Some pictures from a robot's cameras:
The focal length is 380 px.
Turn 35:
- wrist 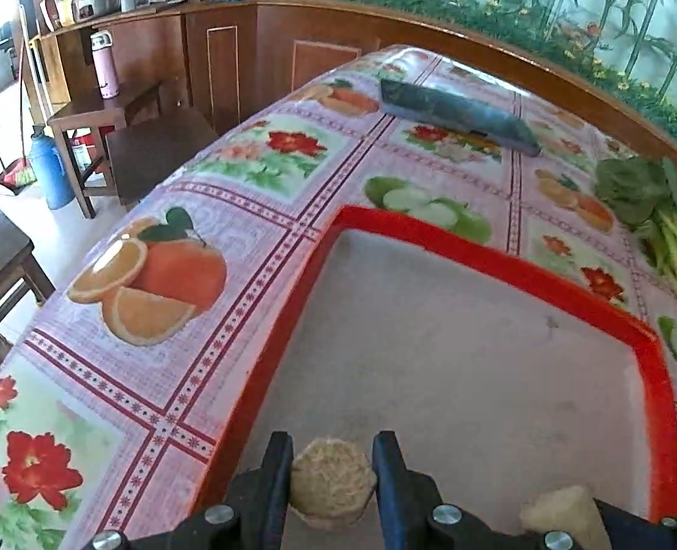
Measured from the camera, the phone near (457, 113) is 0.331 m away.
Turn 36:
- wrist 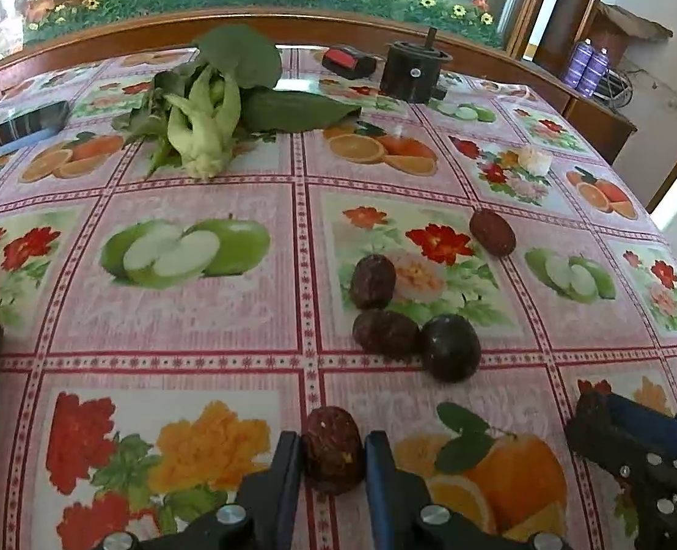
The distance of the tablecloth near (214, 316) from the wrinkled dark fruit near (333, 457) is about 0.079 m.
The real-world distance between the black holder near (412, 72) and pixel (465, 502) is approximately 0.374 m.
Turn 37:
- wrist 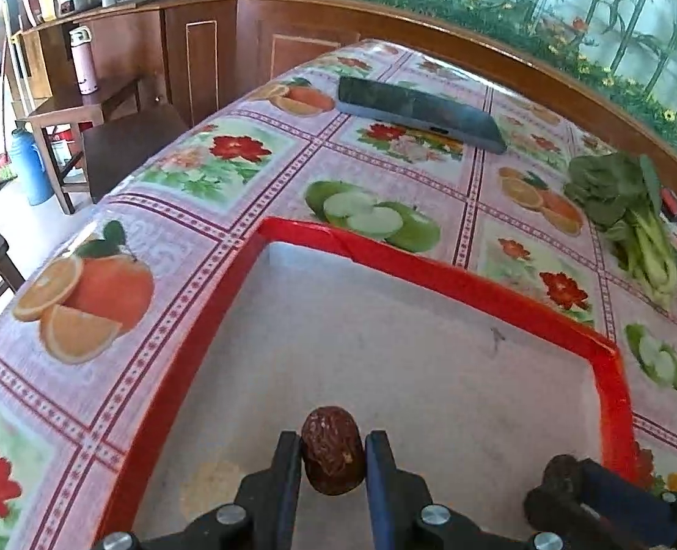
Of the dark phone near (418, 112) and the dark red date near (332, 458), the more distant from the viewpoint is the dark phone.
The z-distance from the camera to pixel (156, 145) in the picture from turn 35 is 0.793 m.
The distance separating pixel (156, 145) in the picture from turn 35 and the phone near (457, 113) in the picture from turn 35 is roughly 0.731 m.
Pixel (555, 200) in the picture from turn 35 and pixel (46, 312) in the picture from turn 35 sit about 0.365 m from each other.
